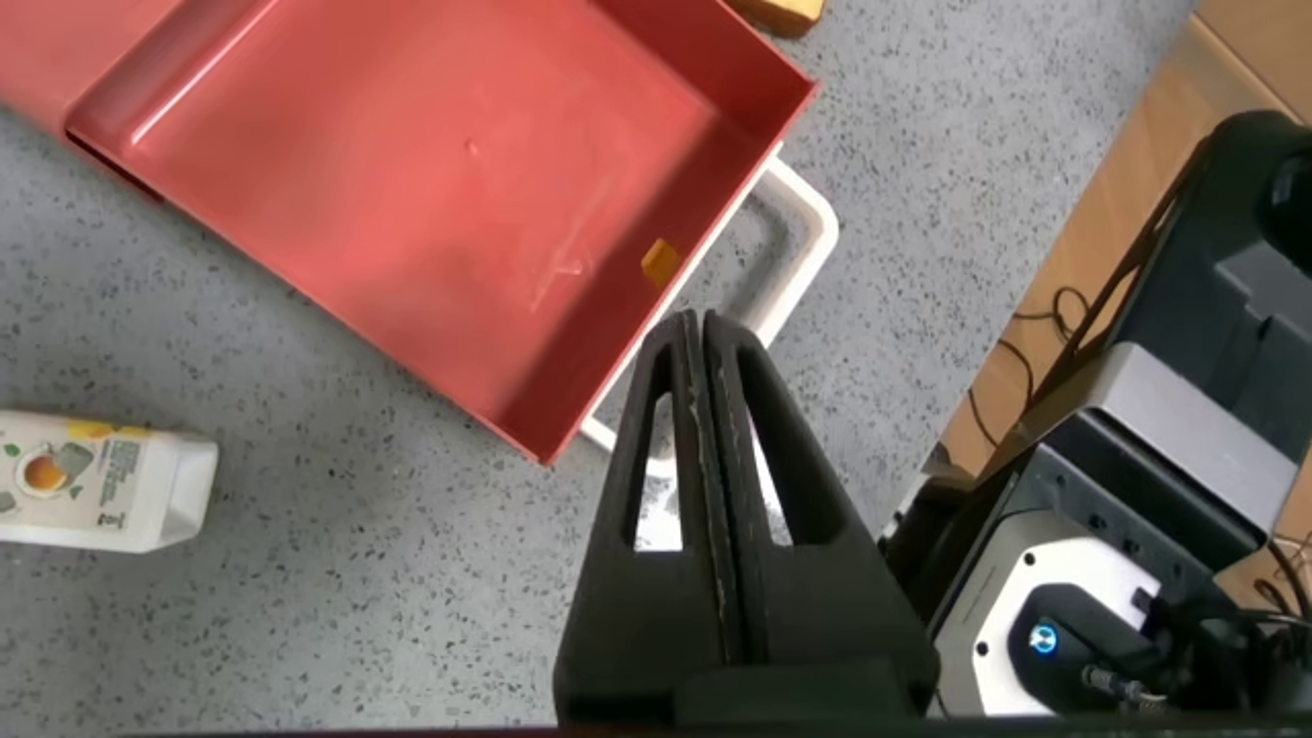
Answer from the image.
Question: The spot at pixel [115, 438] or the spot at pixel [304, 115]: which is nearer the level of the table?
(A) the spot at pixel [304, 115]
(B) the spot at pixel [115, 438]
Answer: A

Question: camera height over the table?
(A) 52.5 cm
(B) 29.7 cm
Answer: B

